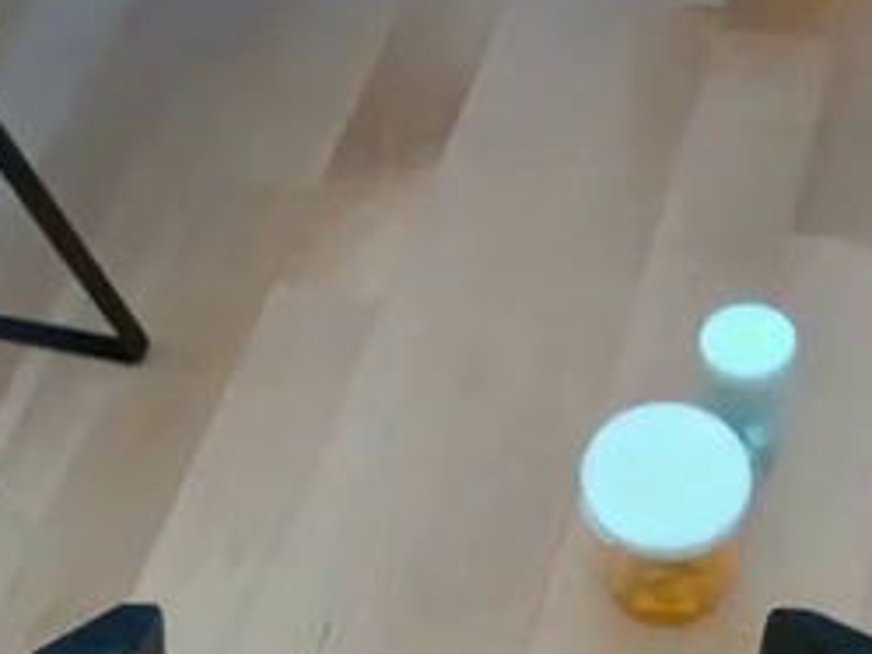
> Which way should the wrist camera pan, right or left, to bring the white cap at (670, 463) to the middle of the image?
right
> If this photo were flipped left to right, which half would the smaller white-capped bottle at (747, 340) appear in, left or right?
left
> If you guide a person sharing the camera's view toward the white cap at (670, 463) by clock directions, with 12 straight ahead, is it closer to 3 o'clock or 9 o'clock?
3 o'clock
